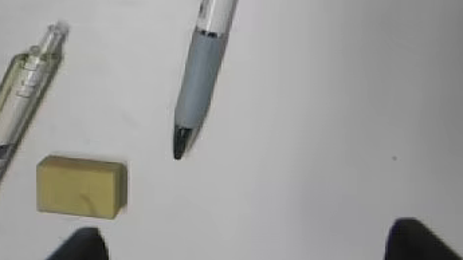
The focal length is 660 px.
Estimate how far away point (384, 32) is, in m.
0.25
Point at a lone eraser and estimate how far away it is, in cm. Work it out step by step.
Position in the image: (82, 184)
Edges: (36, 182), (127, 191)
Size in pixels = √((127 − 36)² + (191 − 182)²) = 91 px
True size ≈ 3.6 cm
Depth = focal length × true size / size in pixels = 660 × 3.6 / 91 = 26.1 cm
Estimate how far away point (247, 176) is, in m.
0.27
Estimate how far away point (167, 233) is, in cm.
28.3
